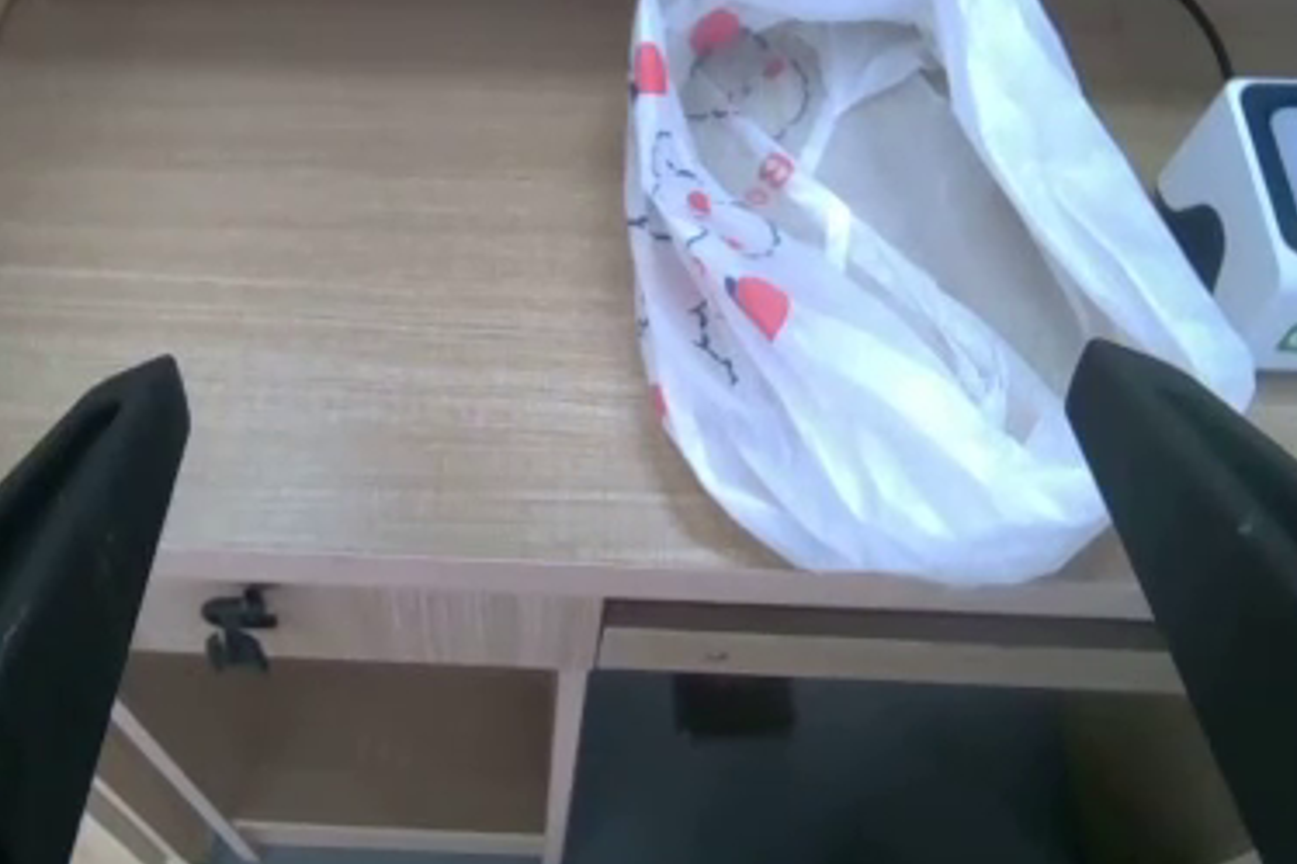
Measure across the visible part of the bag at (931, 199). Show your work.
True size ≈ 20.6 cm
Edges: (646, 371), (1089, 105)
Size in the image = sqrt((1089 - 646)^2 + (371 - 105)^2) = 517 px
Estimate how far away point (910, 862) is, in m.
0.98
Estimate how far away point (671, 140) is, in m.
0.44
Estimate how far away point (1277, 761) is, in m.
0.09
